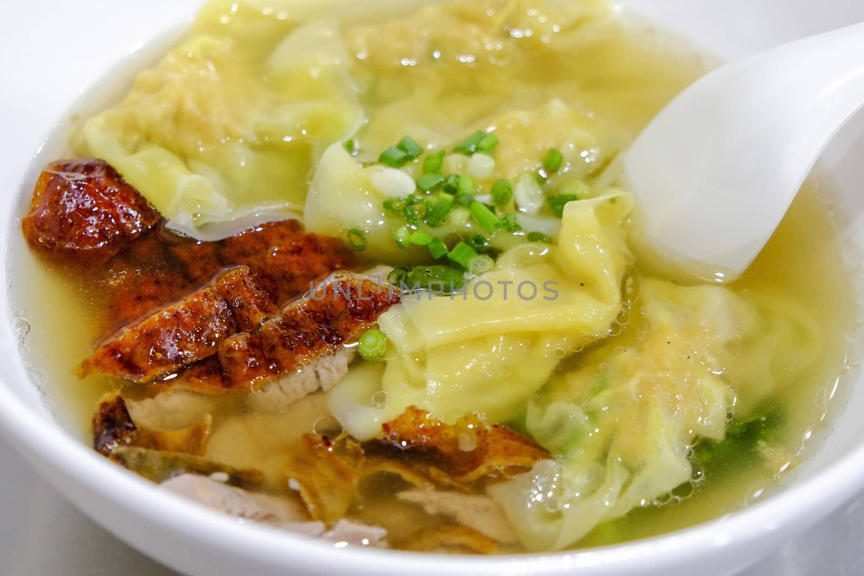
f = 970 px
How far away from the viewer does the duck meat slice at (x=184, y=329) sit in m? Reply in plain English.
The distance between the lens and the duck meat slice at (x=184, y=329) is 0.185 m.
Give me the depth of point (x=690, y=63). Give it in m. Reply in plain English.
Point (x=690, y=63) has a depth from the camera of 0.264 m.
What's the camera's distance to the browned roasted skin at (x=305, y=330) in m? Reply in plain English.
In camera coordinates, the browned roasted skin at (x=305, y=330) has a depth of 0.189 m.
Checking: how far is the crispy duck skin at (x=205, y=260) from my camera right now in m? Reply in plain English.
The z-distance from the camera to the crispy duck skin at (x=205, y=260) is 0.204 m.
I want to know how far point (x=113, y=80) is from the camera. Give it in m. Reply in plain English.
The camera is separated from point (x=113, y=80) by 0.247 m.
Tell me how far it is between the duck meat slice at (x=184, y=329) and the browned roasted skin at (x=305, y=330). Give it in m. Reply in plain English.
Going straight from the duck meat slice at (x=184, y=329) to the browned roasted skin at (x=305, y=330) covers 0.023 m.
